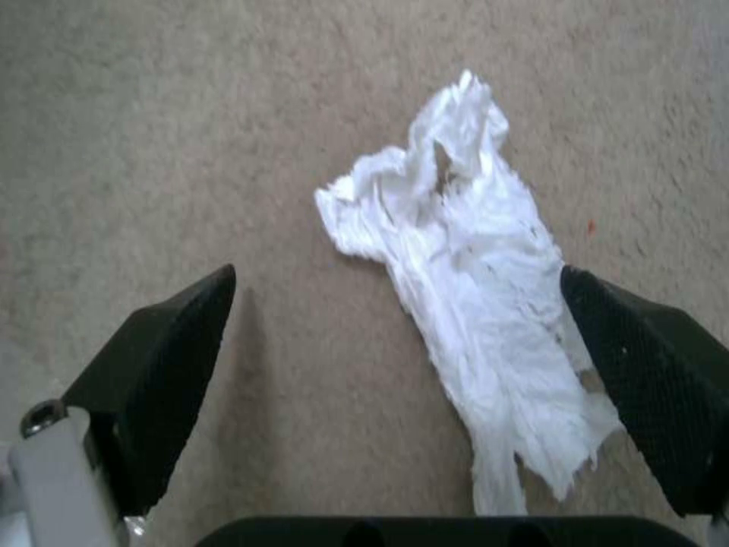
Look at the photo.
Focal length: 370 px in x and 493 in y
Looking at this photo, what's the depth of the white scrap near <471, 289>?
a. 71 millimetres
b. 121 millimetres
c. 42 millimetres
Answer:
b
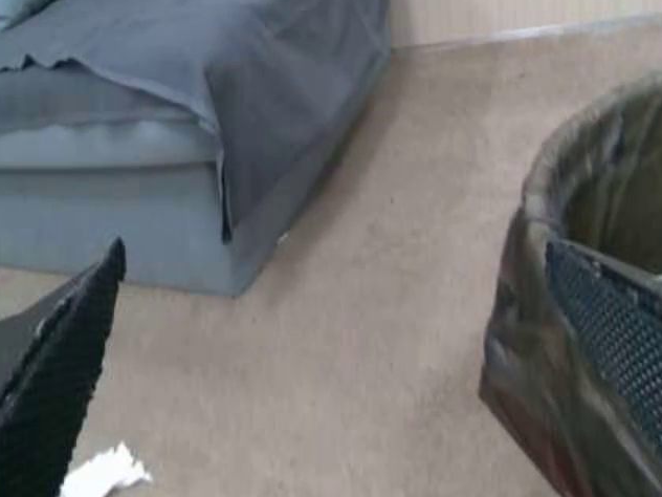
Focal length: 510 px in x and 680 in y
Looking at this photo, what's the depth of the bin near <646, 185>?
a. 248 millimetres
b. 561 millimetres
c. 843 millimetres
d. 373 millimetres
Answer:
d
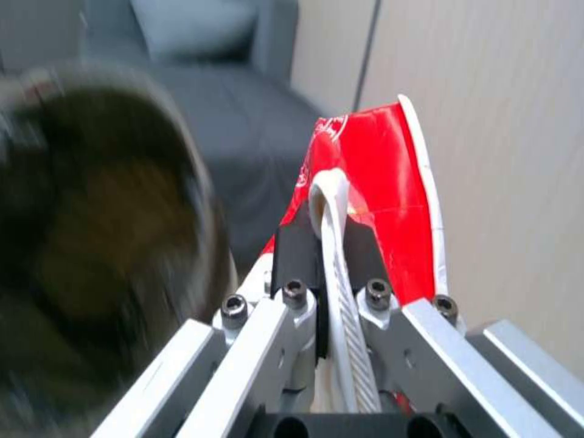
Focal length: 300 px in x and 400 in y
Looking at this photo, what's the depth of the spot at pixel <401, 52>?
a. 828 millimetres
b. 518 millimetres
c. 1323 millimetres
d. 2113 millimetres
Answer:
a
